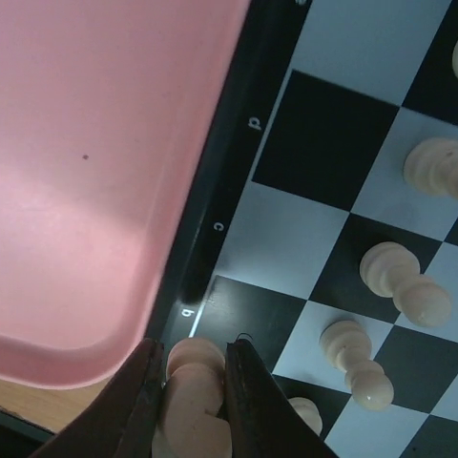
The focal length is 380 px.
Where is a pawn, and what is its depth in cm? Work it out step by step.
Location: (389, 269)
Edge pixels: (370, 250), (443, 323)
Size in pixels = sqrt((443 - 370)^2 + (323 - 250)^2) = 103 px
Physical size: about 2.8 cm
Distance from the camera = focal length * physical size / size in pixels = 380 * 2.8 / 103 = 10.3 cm
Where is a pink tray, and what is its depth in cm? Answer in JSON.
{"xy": [49, 121], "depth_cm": 11.6}
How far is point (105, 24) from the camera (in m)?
0.106
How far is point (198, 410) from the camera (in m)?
0.081
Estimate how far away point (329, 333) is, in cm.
12.4
